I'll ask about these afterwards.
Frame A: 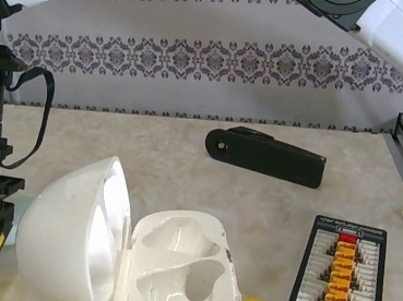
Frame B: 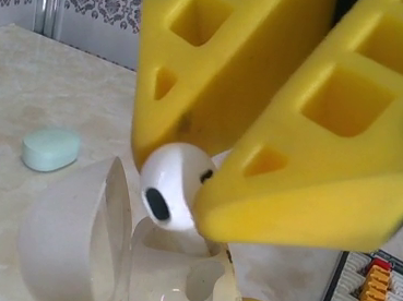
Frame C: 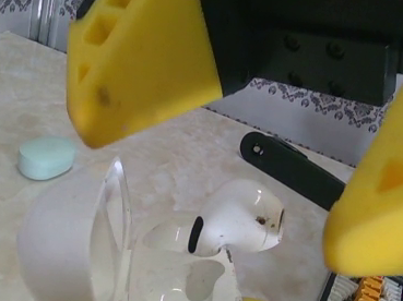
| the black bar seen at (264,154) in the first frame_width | 1.9 inches |
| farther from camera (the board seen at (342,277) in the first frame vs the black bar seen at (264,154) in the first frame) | the black bar |
